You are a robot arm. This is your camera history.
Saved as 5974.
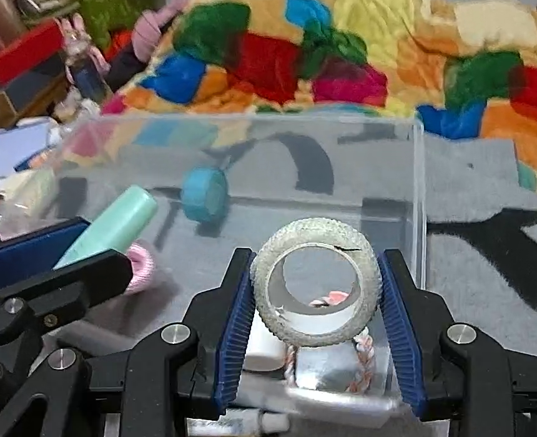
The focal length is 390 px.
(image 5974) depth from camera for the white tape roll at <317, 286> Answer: Around 23.2 centimetres.
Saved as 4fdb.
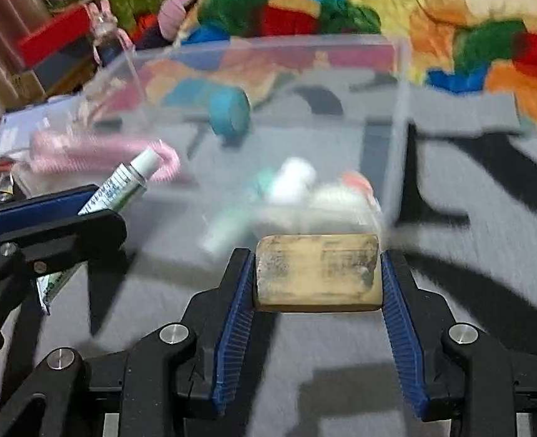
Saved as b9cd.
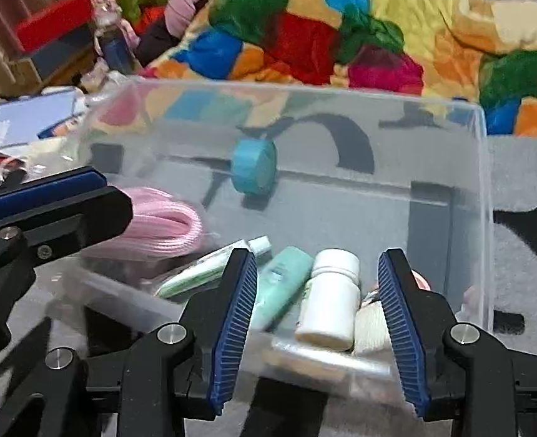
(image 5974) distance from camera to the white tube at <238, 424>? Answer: 17.3 centimetres.
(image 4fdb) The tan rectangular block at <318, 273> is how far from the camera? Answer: Maybe 11.6 centimetres.
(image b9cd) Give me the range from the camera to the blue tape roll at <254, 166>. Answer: About 24.7 centimetres from the camera.
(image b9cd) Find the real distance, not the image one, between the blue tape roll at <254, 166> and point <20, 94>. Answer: Close to 123.1 centimetres.
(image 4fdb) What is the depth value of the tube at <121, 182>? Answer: Somewhere near 15.1 centimetres.
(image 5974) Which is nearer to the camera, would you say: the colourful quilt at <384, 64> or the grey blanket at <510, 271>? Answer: That's the grey blanket.
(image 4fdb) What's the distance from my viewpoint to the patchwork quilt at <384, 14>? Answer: I'd say 69.4 centimetres.
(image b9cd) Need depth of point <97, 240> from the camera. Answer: 13.0 centimetres, roughly.
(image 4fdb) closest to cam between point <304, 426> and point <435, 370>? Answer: Point <435, 370> is nearer.
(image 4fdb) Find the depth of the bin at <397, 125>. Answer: Roughly 17.4 centimetres.
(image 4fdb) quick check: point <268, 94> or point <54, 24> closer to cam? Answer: Point <268, 94>, it seems.
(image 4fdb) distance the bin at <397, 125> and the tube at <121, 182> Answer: roughly 12.8 centimetres
